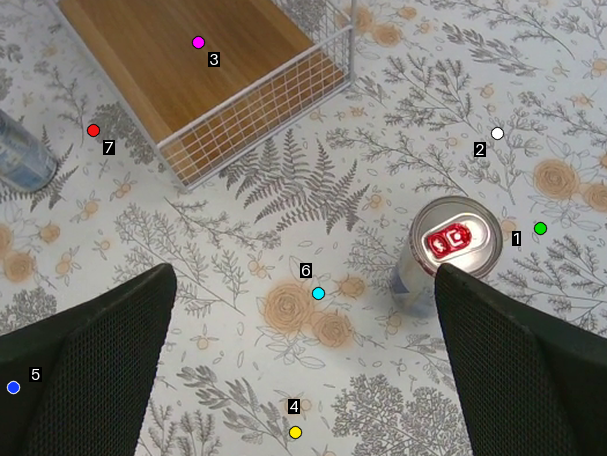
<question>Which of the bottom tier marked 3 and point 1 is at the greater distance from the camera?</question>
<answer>The bottom tier marked 3.</answer>
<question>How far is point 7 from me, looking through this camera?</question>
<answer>Approx. 46.2 cm.</answer>
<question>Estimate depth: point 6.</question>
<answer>Approx. 38.8 cm.</answer>
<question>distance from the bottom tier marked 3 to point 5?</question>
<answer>Approx. 46.5 cm.</answer>
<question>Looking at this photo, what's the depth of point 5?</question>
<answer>Approx. 6.9 cm.</answer>
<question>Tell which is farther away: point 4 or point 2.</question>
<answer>Point 2.</answer>
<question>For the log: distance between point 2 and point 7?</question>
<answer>Approx. 40.1 cm.</answer>
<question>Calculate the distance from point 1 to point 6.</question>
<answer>Approx. 20.1 cm.</answer>
